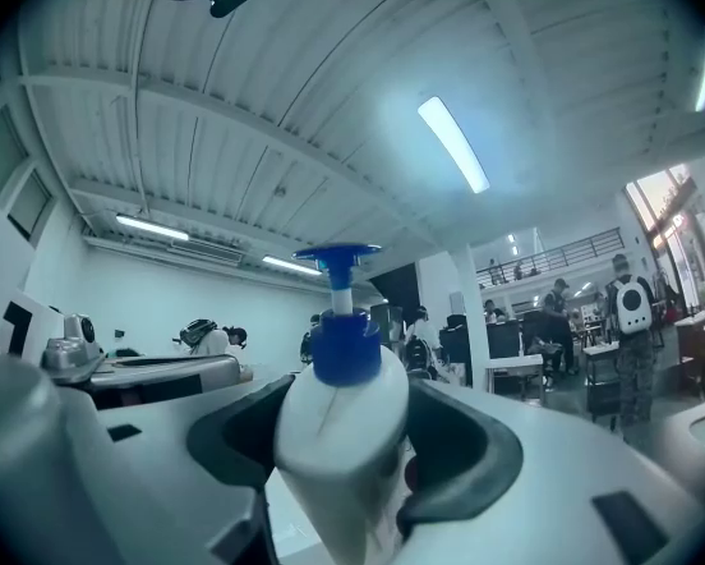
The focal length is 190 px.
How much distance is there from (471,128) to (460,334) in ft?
8.890

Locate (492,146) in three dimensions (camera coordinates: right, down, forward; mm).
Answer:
(1418, -1386, 1461)

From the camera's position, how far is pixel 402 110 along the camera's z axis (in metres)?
1.262

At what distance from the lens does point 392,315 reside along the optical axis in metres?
4.010

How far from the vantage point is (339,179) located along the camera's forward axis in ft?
5.909

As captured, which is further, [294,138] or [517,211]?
[517,211]

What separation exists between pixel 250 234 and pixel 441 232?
3.072m

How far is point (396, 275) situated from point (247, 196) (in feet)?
10.754

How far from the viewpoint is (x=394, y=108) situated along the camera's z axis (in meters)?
1.243

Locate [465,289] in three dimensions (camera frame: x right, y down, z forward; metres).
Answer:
(1.703, 0.106, 2.660)

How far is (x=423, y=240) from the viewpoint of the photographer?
3277 millimetres

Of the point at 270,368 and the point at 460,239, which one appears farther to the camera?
the point at 270,368

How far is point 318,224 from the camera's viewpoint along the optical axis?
284.8 centimetres

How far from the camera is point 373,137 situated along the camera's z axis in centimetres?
152.8

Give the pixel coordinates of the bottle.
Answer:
(340, 421)

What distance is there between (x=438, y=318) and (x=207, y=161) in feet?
13.901

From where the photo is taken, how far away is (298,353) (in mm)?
4318
